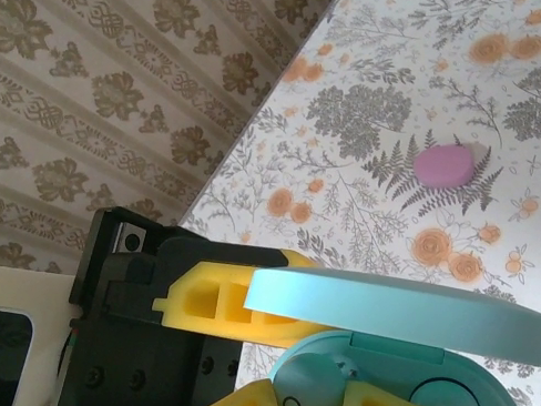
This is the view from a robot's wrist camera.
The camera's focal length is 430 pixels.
[request] Is the 3 cm opening of the gripper wide enough for the small purple disc?
[reply] no
[request] in the picture, is the small purple disc down or up relative to the earbud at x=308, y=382?
[reply] up
[request] In the picture, is the earbud further left or further right than the small purple disc?
[reply] left
[request] would the earbud travel farther from the camera or closer to it on its way to the small purple disc?
[reply] farther
